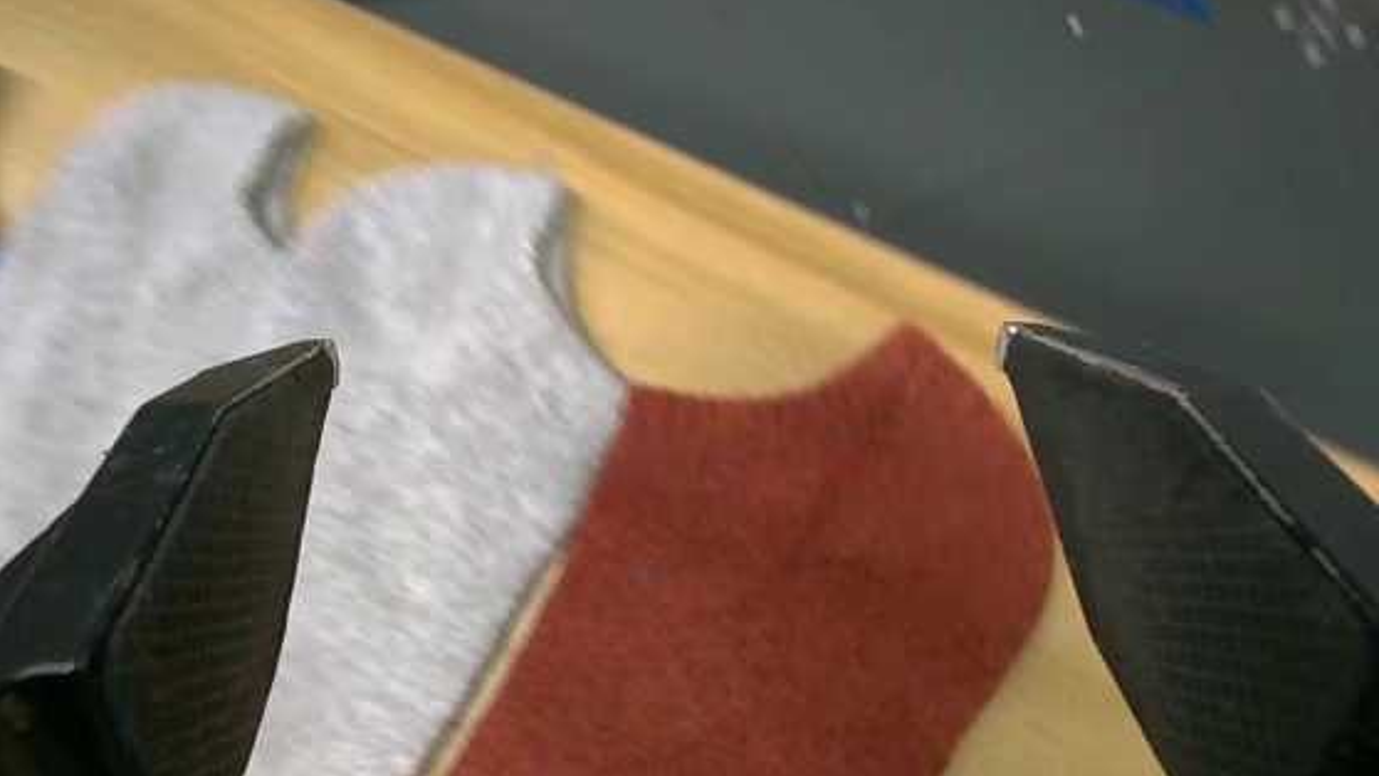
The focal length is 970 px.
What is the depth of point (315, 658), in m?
0.198
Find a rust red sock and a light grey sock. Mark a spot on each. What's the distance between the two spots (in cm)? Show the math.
Rust red sock: pixel (799, 594), depth ≈ 20.1 cm
Light grey sock: pixel (151, 268), depth ≈ 22.6 cm
Offset in the image plane ≈ 16.1 cm
Depth offset = 22.6 - 20.1 = 2.5 cm
Straight-line distance = √(offset in the image plane² + depth offset²) = √(16.1² + 2.5²) = 16.3 cm
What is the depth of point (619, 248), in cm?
22.9
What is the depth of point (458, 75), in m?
0.248
